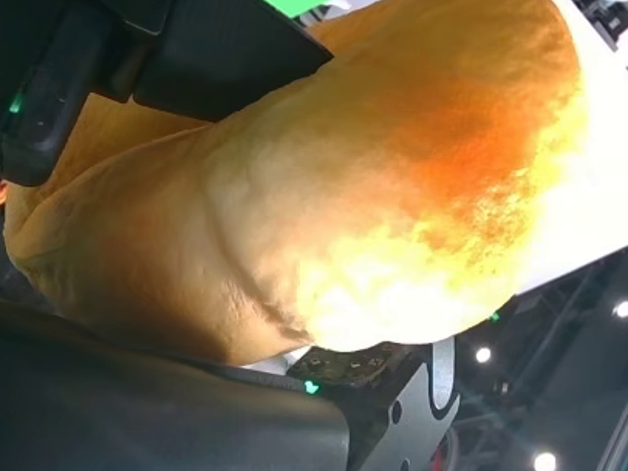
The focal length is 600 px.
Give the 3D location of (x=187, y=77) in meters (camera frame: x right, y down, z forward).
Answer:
(-0.017, -0.021, 0.082)

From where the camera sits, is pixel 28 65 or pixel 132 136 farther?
pixel 132 136

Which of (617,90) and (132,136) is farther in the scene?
(617,90)

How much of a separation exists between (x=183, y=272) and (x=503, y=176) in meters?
0.044

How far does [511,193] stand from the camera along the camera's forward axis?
7.9 cm

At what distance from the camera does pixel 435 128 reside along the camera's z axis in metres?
0.076

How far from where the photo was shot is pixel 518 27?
78 mm

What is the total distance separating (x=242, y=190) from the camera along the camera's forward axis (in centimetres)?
7.5

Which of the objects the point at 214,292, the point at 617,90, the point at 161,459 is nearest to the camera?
the point at 161,459

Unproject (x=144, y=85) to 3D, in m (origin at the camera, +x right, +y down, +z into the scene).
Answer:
(-0.022, -0.020, 0.082)

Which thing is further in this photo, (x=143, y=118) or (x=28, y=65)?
(x=143, y=118)

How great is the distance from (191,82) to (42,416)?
48 mm

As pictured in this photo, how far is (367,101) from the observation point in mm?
76

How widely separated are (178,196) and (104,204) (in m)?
0.012

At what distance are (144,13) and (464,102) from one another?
4.2cm

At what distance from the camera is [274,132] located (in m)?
0.075

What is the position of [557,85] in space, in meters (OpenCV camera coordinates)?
(0.032, -0.020, 0.078)

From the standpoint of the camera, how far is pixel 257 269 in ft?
0.249

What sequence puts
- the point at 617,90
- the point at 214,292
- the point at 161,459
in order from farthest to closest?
the point at 617,90
the point at 214,292
the point at 161,459

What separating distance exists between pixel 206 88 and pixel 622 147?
7.758ft

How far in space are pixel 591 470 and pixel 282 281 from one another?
12.667 ft

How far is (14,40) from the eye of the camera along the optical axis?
6.8 centimetres

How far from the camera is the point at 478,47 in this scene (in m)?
0.078
